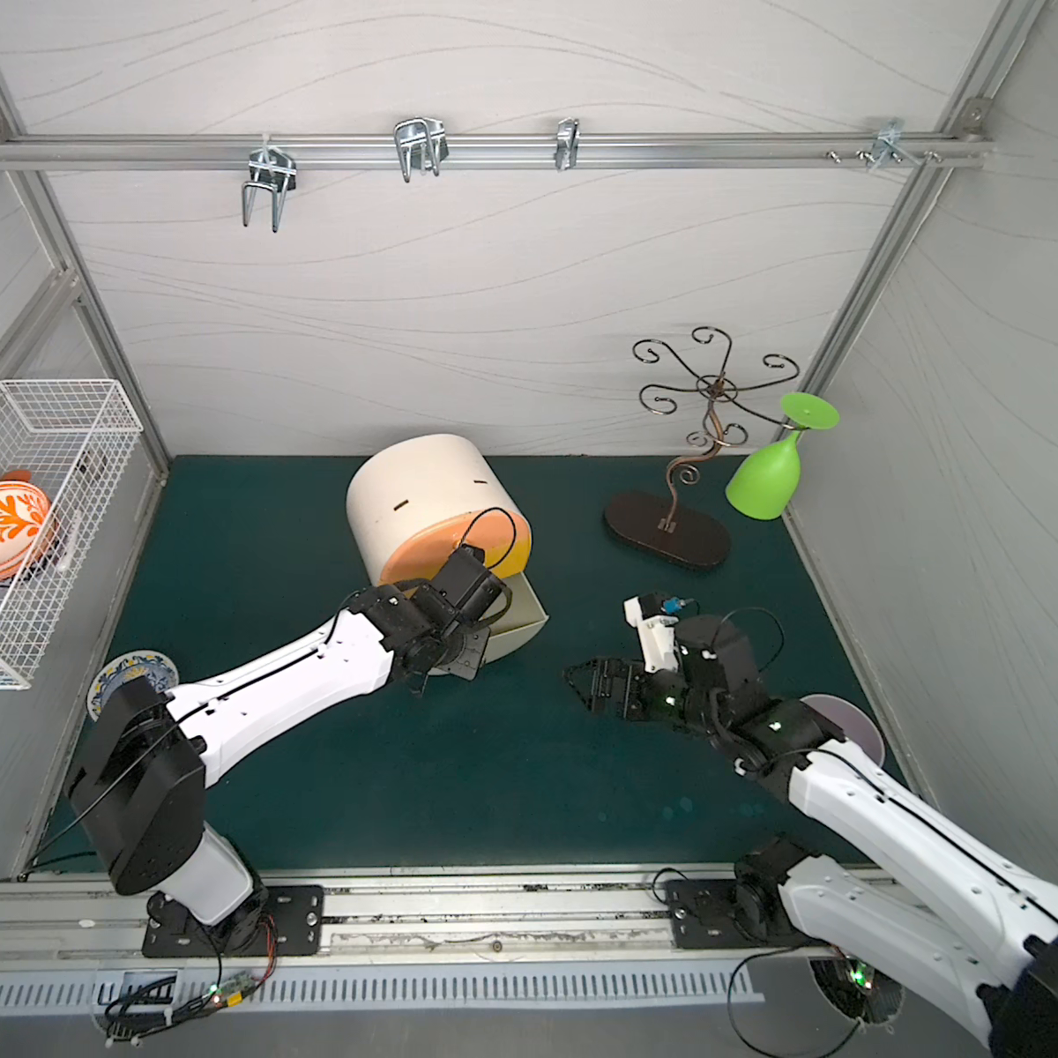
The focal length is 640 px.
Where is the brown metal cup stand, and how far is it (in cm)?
(670, 530), 111.4 cm
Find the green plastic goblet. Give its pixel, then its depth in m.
(763, 488), 0.888 m
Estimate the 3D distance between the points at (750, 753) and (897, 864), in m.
0.126
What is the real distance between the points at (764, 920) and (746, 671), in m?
0.275
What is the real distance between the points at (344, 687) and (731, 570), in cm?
79.4
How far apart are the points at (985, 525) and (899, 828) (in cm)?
49.4
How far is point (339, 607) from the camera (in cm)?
56.7
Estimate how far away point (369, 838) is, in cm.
86.4
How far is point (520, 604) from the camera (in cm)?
93.4
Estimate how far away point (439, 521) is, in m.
0.814
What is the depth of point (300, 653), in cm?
51.9
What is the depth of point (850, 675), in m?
0.968
